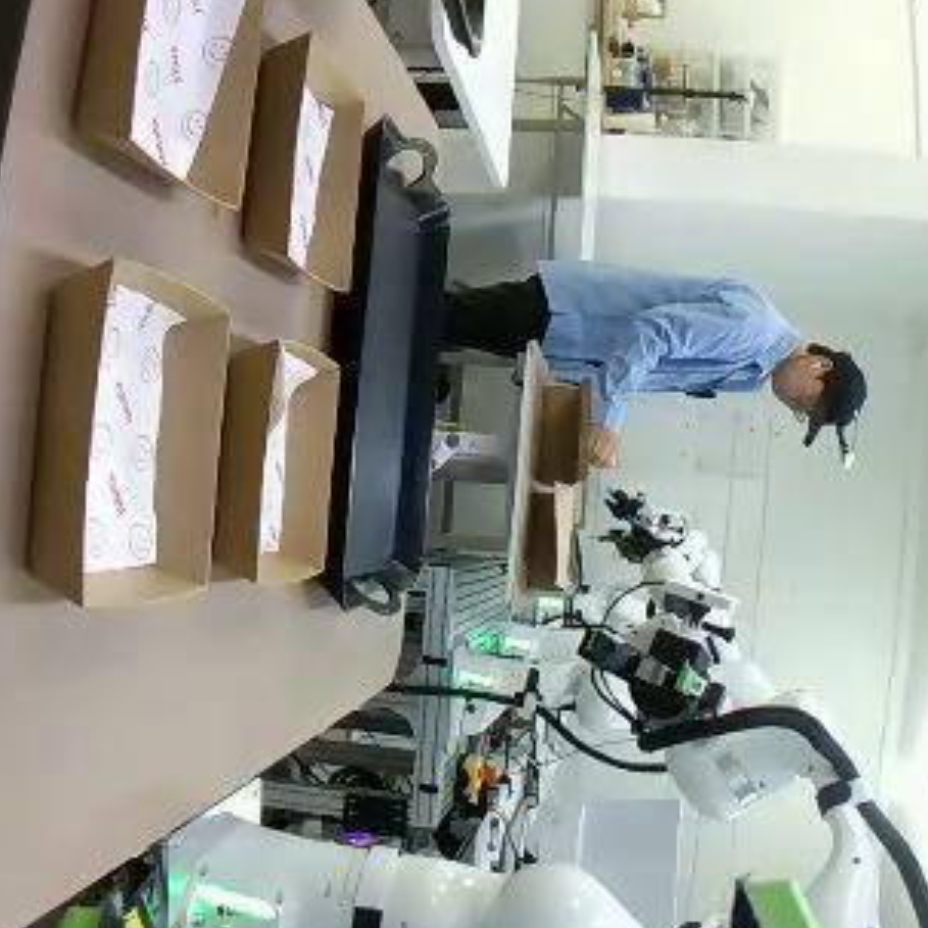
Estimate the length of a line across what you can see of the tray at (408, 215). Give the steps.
Real size ~ 40.6 cm
Edges: (363, 606), (404, 136)
Size in pixels = sqrt((404 - 363)**2 + (606 - 136)**2) = 472 px
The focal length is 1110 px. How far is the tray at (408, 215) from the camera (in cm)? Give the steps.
Depth = focal length * real size / size in pixels = 1110 * 40.6 / 472 = 95.5 cm
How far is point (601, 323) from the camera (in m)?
2.529
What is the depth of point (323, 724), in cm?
93.1
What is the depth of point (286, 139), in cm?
63.3
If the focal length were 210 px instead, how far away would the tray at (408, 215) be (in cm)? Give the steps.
Depth = focal length * real size / size in pixels = 210 * 40.6 / 472 = 18.1 cm
